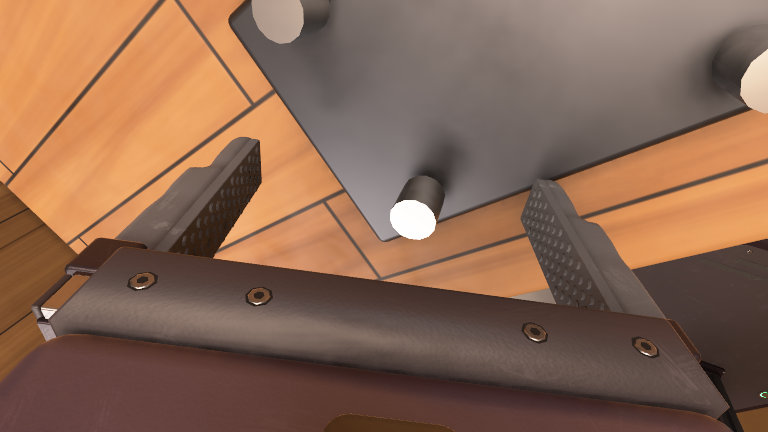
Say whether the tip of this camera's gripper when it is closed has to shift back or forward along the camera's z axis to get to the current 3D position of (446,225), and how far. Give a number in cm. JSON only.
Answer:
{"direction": "forward", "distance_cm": 4.1}

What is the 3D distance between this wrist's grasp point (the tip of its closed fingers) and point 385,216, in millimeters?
41

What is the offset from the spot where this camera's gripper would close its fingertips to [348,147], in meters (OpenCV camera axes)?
(-0.021, -0.017, 0.023)

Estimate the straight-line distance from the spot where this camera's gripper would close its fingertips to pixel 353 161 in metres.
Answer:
0.03

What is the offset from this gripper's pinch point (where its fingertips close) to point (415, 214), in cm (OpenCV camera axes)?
(0.8, 1.4, 0.1)

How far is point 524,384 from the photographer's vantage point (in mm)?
64

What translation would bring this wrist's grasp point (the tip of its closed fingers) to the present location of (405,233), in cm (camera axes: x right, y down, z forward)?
(0.5, 2.2, 0.8)

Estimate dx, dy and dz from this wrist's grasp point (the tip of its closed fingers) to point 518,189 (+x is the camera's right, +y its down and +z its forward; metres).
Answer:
(0.054, 0.003, 0.009)

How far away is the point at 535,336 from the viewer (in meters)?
0.07

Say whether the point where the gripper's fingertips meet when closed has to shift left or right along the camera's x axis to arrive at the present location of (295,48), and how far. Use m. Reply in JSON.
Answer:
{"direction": "left", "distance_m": 0.042}

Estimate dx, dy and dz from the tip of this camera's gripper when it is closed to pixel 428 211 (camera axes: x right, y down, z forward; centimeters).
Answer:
(1.4, 1.3, -0.1)

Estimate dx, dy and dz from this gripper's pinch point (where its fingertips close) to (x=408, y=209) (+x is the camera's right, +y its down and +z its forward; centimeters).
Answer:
(0.5, 1.2, 0.1)

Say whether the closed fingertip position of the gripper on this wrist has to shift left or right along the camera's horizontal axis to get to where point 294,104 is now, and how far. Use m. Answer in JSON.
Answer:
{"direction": "left", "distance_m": 0.046}

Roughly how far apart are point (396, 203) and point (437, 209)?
0.02 m

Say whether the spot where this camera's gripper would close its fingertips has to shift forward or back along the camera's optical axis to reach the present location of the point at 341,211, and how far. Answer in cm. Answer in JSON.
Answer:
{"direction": "forward", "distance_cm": 5.7}

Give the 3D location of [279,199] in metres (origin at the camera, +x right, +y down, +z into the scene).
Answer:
(-0.060, -0.010, 0.228)

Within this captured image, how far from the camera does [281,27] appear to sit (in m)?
0.14

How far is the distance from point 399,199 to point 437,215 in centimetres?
1.7

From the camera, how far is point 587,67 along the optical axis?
0.14m

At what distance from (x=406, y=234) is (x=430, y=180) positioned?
2.7 centimetres
